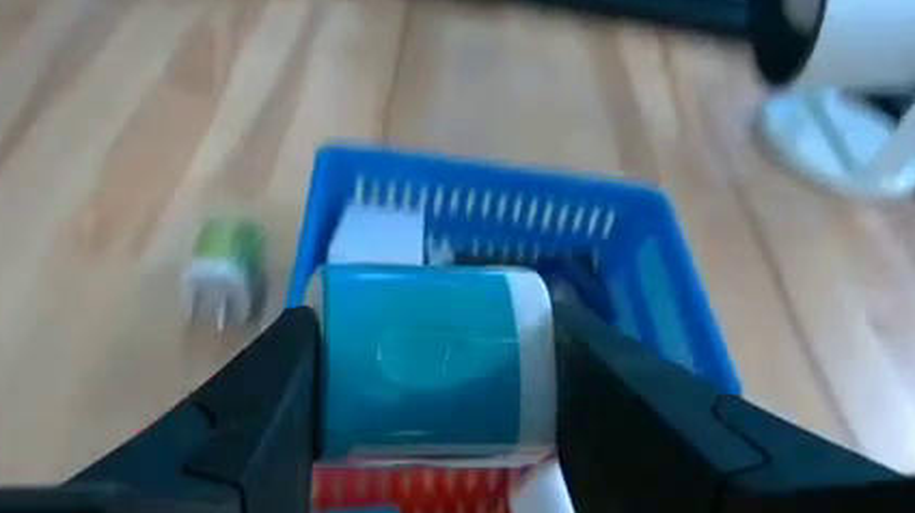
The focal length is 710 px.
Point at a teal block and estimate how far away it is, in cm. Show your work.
Position in the image: (430, 356)
Edges: (438, 266), (438, 458)
Apparent size = 458 - 266 = 192 px
Actual size ≈ 2.8 cm
Depth = focal length * actual size / apparent size = 710 * 2.8 / 192 = 10.4 cm
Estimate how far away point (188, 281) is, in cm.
28.0
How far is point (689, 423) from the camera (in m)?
0.068
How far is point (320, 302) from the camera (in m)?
0.105
